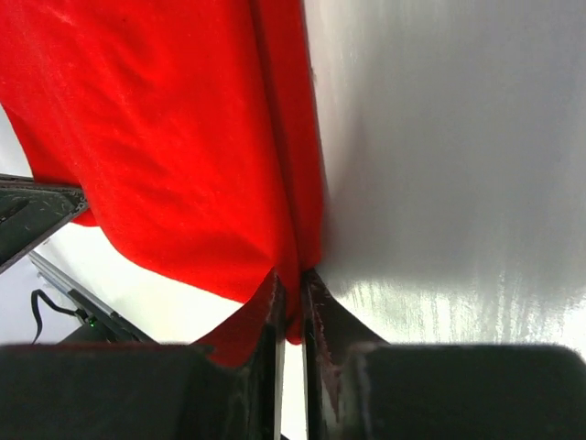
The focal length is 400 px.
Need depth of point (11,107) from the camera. 0.228m
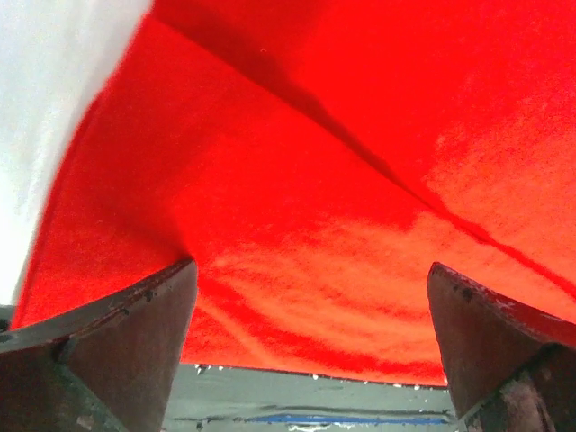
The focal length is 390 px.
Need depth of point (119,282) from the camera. 0.158m
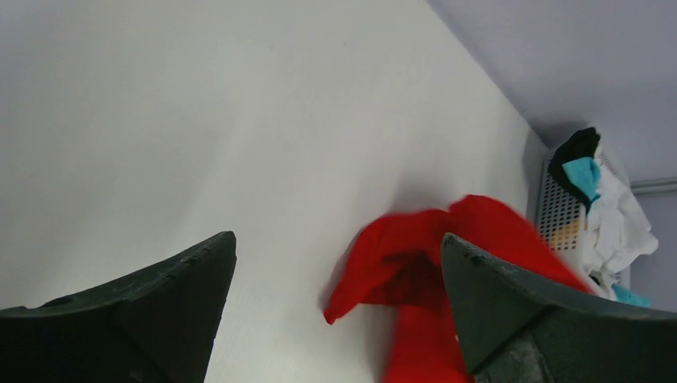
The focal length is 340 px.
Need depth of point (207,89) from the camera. 0.345m
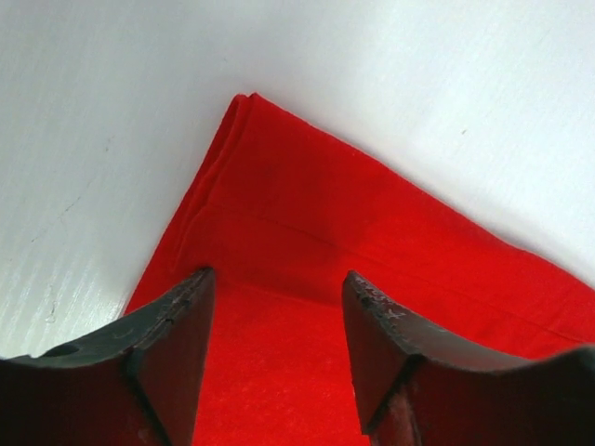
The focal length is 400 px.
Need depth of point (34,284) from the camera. 0.135m
